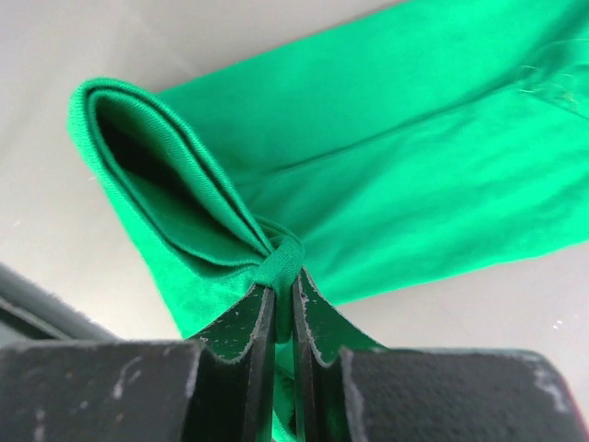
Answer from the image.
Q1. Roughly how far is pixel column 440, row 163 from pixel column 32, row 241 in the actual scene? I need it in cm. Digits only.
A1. 27.7

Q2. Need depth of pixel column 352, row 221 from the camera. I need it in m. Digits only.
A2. 0.240

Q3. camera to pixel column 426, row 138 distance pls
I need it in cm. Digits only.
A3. 23.0

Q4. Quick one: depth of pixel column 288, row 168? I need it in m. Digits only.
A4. 0.232

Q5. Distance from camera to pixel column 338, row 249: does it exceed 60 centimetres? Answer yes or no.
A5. no

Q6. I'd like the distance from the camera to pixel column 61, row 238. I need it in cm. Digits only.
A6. 24.2

